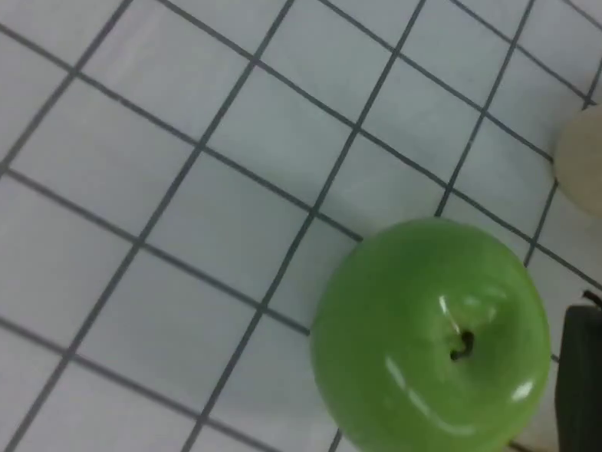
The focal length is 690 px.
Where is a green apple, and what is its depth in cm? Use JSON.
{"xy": [432, 335], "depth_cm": 19.9}
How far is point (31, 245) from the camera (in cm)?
22.0
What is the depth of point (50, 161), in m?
0.227
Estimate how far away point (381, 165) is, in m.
0.279
